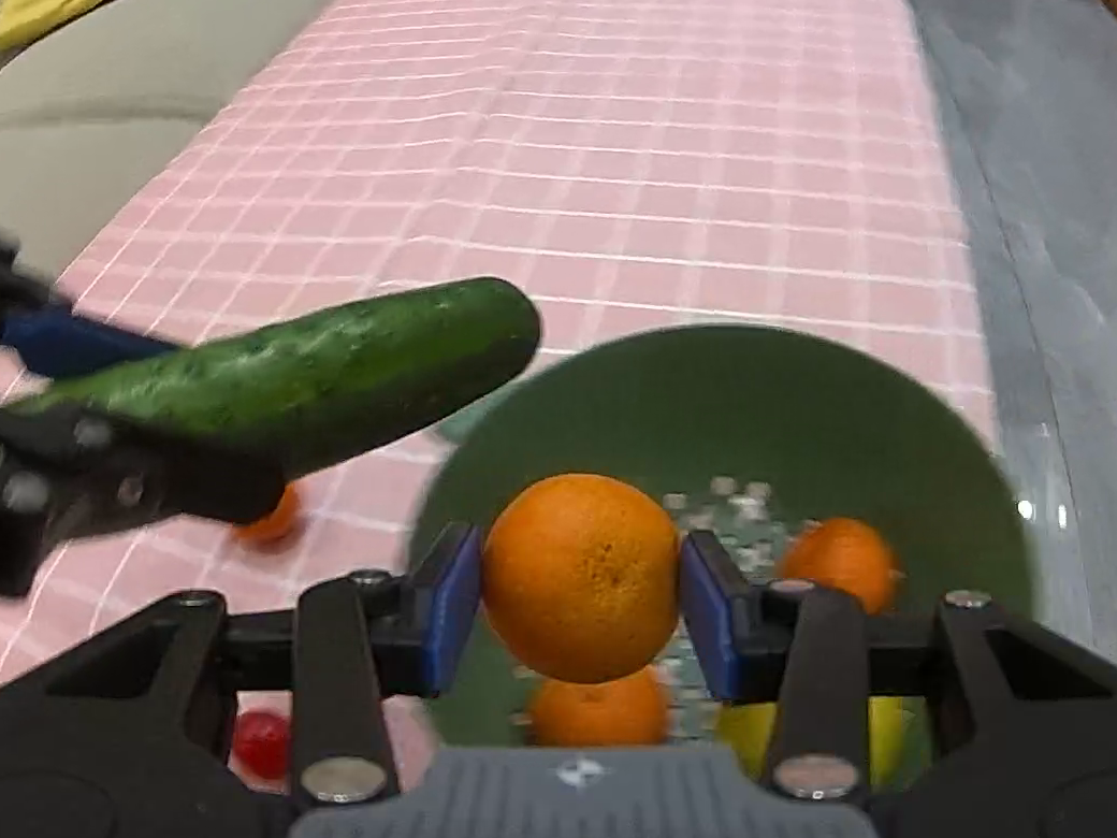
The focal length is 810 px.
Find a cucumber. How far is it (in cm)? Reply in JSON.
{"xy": [328, 386], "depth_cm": 16.7}
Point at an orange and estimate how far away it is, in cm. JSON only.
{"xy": [579, 565], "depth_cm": 13.5}
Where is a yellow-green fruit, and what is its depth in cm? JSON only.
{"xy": [745, 725], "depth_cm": 19.8}
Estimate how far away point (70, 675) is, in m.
0.07
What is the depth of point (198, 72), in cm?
76.8
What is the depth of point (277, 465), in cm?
16.0
